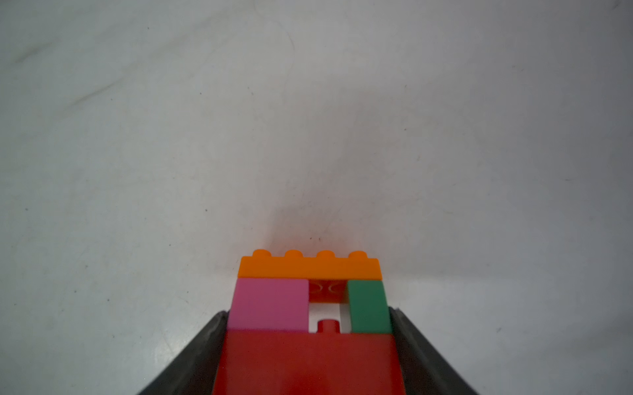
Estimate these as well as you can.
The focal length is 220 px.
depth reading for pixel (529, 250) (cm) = 12.6
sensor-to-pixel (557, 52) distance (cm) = 12.4
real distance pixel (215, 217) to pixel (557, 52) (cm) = 21.1
